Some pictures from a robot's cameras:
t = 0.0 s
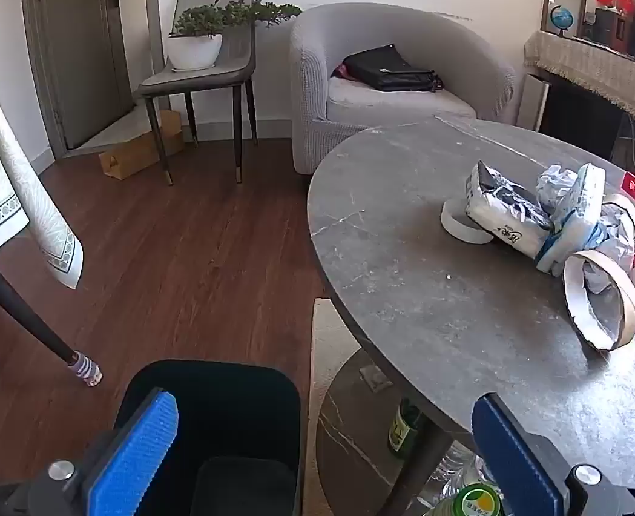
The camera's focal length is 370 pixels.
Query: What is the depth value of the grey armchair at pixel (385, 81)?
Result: Approximately 113.5cm.
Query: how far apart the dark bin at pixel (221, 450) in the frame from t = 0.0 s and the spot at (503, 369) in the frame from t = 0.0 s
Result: Best guess: 56.8cm.
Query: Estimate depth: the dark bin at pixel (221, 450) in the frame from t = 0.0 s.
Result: The dark bin at pixel (221, 450) in the frame from t = 0.0 s sits about 57.1cm away.
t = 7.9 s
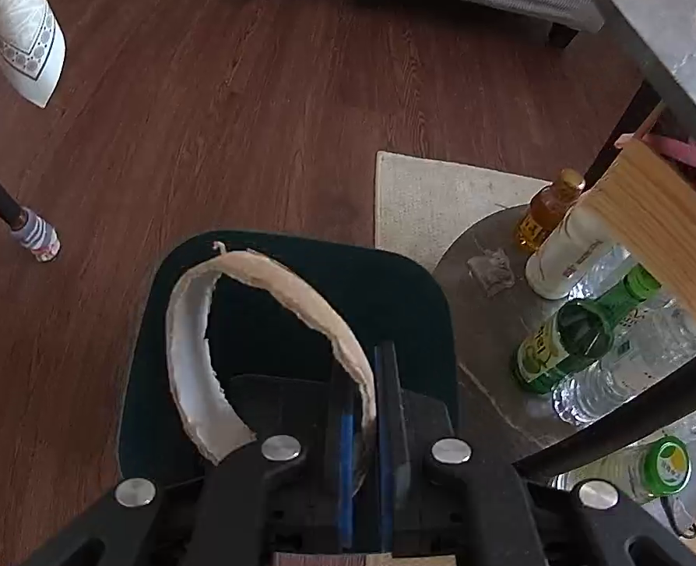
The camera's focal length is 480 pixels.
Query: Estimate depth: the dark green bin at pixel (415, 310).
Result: Roughly 38.8cm.
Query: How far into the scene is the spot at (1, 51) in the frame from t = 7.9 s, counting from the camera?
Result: The spot at (1, 51) in the frame from t = 7.9 s sits about 32.0cm away.
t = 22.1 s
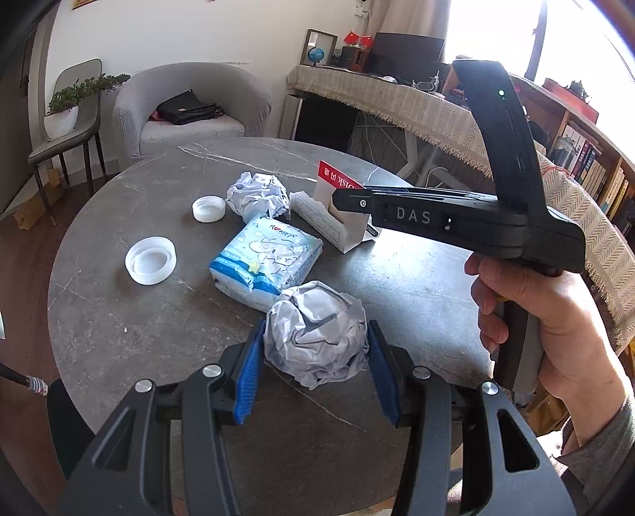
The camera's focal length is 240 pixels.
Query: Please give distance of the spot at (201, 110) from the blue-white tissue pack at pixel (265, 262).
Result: Close to 116.7cm.
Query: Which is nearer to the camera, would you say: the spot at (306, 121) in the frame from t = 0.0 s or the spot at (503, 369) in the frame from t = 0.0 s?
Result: That would be the spot at (503, 369) in the frame from t = 0.0 s.
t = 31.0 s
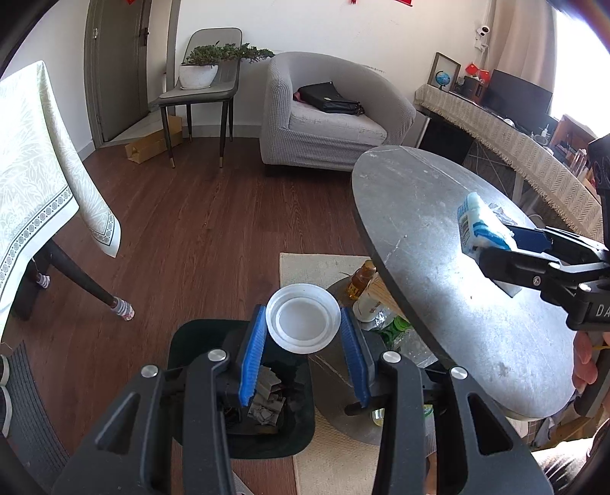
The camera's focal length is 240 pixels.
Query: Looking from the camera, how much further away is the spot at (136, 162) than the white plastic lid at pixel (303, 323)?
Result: The gap is 101.1cm.
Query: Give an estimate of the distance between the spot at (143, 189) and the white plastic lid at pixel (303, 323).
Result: Looks like 122.4cm.
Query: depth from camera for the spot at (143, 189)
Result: Somewhere near 96.8cm.
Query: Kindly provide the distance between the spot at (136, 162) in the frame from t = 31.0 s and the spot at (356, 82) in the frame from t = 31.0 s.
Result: They're about 144.1cm apart.
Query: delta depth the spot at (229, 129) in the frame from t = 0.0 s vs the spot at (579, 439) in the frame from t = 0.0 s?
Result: The spot at (229, 129) in the frame from t = 0.0 s is 160.2cm farther back.
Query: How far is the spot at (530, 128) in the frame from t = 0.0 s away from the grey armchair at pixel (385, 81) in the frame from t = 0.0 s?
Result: They're about 77.4cm apart.
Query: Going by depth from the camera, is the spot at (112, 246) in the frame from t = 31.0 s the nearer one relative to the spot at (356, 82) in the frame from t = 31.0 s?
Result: Yes
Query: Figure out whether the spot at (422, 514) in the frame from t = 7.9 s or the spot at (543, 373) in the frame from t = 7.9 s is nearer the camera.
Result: The spot at (422, 514) in the frame from t = 7.9 s, by the look of it.
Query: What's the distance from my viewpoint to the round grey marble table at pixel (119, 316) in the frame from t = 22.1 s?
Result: Approximately 11.7cm.
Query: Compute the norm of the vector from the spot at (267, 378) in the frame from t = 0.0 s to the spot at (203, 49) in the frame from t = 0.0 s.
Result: Around 123.7cm.
